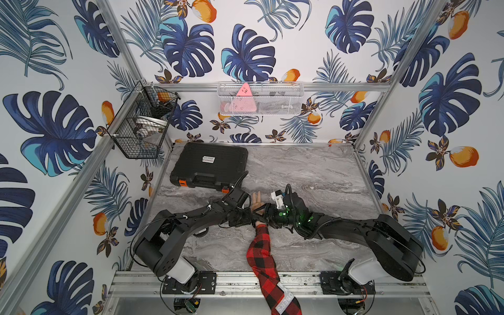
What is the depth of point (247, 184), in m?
1.049
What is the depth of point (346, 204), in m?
0.980
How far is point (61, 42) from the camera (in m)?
0.566
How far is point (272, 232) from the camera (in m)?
0.894
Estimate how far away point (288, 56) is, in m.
0.859
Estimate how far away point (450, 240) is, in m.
0.663
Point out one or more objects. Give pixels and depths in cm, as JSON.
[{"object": "black wire basket", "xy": [142, 123], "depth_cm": 80.7}, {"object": "black plastic tool case", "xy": [216, 165], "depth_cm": 106.7}, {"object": "pink triangle card", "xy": [244, 101], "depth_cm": 92.8}]
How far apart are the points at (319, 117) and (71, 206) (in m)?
1.130
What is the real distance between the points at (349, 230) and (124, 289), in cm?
83.3
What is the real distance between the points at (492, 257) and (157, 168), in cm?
138.1
